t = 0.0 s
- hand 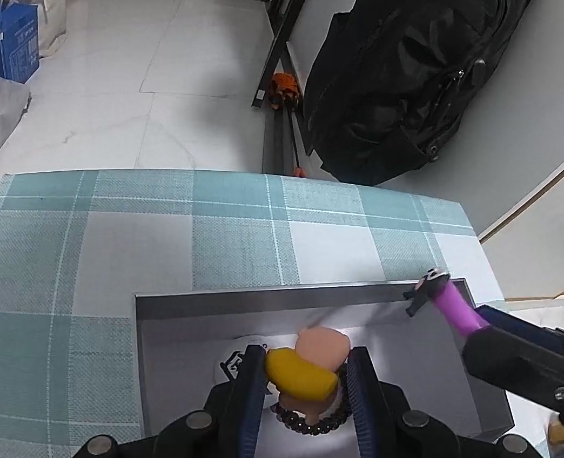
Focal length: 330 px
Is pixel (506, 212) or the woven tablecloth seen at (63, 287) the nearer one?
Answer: the woven tablecloth seen at (63, 287)
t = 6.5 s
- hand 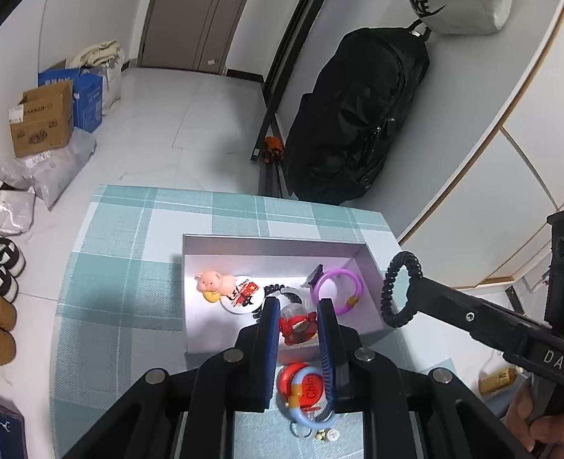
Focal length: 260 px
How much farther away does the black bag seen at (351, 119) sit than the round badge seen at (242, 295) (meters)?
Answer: 0.207 metres
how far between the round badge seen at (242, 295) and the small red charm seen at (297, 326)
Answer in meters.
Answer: 0.122 metres
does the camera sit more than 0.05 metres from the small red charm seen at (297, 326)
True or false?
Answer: true
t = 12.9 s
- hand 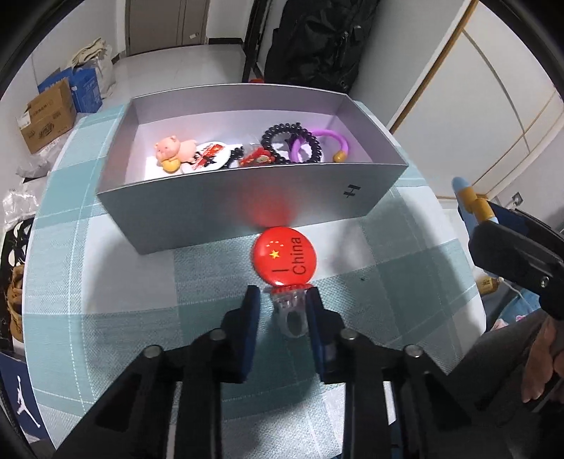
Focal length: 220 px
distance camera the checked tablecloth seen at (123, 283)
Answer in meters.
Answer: 0.109 metres
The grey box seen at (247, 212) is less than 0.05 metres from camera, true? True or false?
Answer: false
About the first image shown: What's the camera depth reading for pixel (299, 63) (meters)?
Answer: 1.102 metres
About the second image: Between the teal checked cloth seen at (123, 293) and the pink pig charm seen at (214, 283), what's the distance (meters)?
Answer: 0.090 metres
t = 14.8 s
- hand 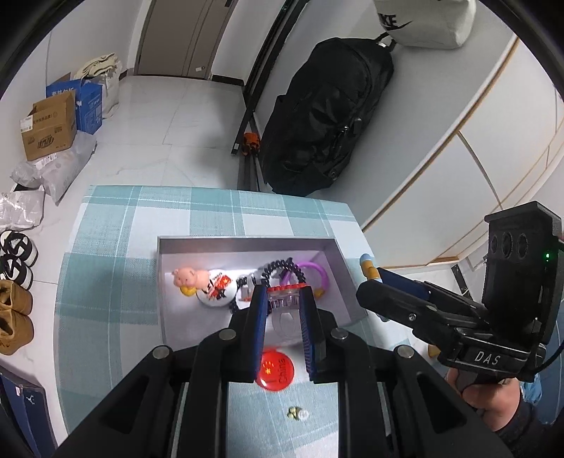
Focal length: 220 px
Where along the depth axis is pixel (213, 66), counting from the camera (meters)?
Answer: 1.596 metres
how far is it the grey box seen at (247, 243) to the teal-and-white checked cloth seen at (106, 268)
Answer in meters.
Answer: 0.156 metres
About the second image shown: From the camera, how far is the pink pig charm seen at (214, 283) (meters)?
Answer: 0.217 metres
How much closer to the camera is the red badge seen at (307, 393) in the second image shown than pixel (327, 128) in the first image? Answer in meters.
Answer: 0.305 metres
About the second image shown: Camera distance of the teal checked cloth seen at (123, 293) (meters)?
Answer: 0.198 metres
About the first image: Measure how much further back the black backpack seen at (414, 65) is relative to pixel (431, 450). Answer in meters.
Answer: 0.287 metres
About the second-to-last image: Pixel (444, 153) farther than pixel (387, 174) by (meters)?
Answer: 0.344 metres
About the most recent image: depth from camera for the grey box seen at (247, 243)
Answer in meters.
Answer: 0.200 metres
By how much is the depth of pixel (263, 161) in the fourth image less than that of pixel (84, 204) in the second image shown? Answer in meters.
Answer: 0.116 metres
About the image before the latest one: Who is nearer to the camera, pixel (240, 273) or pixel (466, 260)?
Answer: pixel (240, 273)
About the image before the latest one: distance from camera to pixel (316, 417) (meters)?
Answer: 0.097 metres
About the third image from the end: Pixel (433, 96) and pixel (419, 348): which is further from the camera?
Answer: pixel (433, 96)
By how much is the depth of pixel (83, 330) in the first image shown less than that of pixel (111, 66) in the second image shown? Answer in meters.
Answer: 0.724 metres
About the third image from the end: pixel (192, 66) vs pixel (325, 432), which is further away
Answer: pixel (192, 66)
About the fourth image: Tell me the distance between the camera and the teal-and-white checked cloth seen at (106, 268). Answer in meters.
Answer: 0.171 metres
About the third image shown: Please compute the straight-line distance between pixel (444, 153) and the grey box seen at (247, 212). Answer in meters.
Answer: 0.656 metres
